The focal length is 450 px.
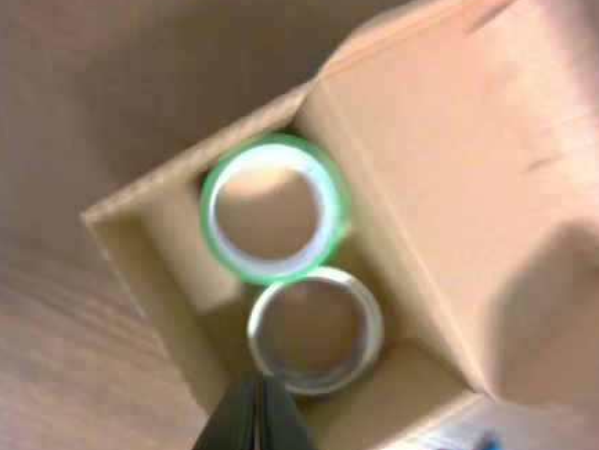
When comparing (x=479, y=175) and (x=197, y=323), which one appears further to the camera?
(x=197, y=323)

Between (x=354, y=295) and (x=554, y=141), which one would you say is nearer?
(x=554, y=141)

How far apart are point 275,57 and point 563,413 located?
1.160 feet

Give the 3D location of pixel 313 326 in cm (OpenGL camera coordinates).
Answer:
(1.0, -7.6, -34.0)

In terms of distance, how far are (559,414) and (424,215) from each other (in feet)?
0.776

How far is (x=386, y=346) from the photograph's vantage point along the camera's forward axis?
34.6 cm

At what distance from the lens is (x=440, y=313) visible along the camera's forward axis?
25.2 centimetres

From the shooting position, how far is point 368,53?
0.245 metres

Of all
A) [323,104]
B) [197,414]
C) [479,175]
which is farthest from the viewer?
[197,414]

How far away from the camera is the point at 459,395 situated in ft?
0.842

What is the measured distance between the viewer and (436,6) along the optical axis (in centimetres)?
24.8

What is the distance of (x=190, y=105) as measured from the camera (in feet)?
1.042

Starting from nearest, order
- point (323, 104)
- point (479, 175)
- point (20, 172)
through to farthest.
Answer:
1. point (323, 104)
2. point (479, 175)
3. point (20, 172)

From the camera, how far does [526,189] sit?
29.0cm

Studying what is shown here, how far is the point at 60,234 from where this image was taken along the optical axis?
0.313 m

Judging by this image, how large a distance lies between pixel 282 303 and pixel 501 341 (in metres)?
0.146

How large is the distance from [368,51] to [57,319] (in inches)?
11.02

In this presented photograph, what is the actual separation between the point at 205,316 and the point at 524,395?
0.682ft

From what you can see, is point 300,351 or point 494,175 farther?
point 300,351

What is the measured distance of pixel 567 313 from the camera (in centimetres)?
28.3

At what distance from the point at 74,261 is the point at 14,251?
0.044m

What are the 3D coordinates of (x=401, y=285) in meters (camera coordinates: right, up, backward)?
(0.063, -0.038, -0.288)

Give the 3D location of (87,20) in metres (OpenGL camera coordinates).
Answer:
(-0.149, 0.145, -0.305)
